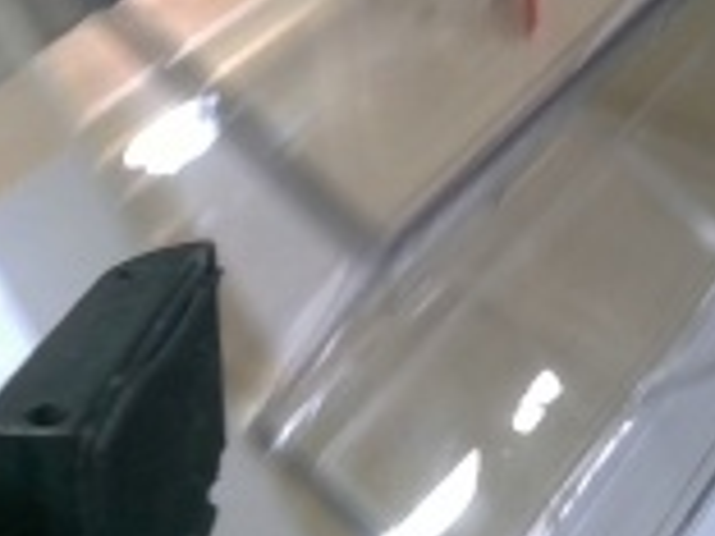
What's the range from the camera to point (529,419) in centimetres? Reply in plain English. The depth is 34.6 centimeters.
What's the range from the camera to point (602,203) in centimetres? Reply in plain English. The depth is 41.0 centimeters.
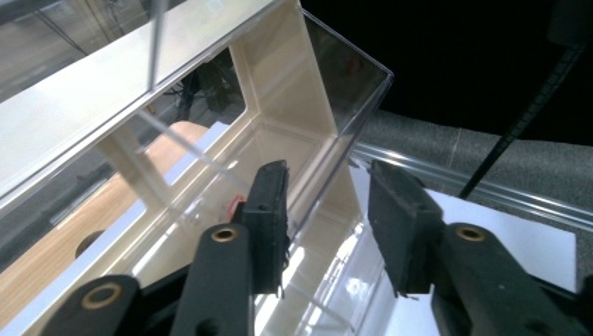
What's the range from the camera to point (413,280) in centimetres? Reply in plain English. The depth is 7.7 centimeters.
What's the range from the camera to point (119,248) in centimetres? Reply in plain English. The depth is 21.6 centimeters.
